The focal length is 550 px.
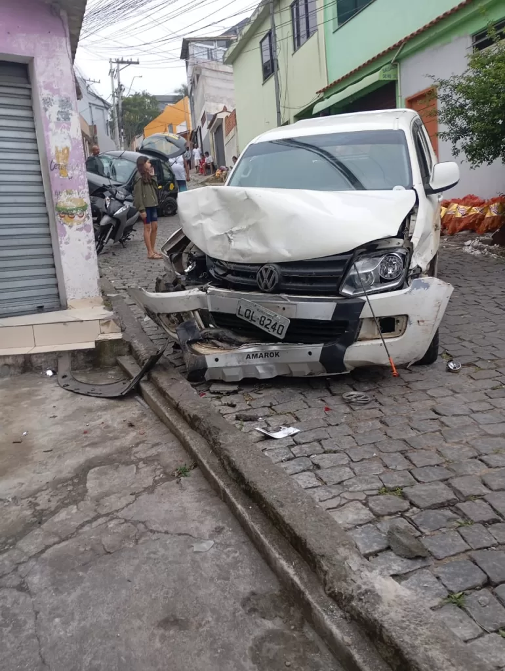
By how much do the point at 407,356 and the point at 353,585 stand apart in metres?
2.12

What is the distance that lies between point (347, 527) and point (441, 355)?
2631 mm

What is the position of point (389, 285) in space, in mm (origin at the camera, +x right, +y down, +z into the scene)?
(947, -346, 3756)

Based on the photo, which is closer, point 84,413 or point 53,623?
point 53,623

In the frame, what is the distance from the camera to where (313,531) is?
2438 millimetres

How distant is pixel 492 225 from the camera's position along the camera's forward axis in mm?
9773

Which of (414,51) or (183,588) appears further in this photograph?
(414,51)

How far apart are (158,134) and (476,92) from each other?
457 inches

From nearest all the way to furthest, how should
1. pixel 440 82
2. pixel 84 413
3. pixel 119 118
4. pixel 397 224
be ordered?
pixel 397 224 < pixel 84 413 < pixel 440 82 < pixel 119 118

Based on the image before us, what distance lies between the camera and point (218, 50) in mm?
39000

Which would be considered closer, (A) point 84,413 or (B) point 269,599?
(B) point 269,599

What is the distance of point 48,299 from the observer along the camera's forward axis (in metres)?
6.93

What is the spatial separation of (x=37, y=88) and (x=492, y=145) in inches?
246

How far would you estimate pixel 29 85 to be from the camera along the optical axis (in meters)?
6.50

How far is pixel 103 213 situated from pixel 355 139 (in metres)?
6.62

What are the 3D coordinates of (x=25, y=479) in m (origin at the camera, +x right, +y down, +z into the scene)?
(-1.47, 0.93, 3.53)

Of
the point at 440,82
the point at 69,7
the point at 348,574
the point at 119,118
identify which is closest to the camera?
the point at 348,574

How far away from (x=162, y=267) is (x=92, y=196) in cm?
302

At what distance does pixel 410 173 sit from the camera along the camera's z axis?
15.1 ft

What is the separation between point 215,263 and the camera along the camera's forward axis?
4328 mm

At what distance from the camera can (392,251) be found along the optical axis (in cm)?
377

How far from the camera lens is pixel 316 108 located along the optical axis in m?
15.8

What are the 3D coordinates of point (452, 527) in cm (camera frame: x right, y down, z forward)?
(91, 87, 247)
